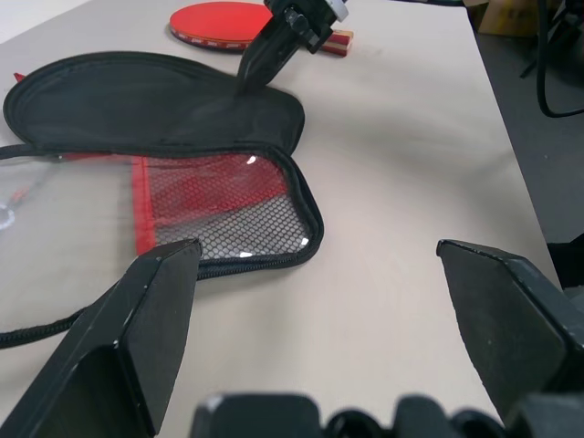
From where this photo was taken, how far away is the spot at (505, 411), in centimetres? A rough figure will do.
~7 centimeters.
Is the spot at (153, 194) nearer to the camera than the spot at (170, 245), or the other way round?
The spot at (170, 245).
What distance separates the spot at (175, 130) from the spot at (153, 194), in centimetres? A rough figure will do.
~9 centimeters.
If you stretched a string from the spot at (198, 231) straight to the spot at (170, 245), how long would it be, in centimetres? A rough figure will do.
~14 centimeters.
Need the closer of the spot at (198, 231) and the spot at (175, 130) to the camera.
The spot at (198, 231).
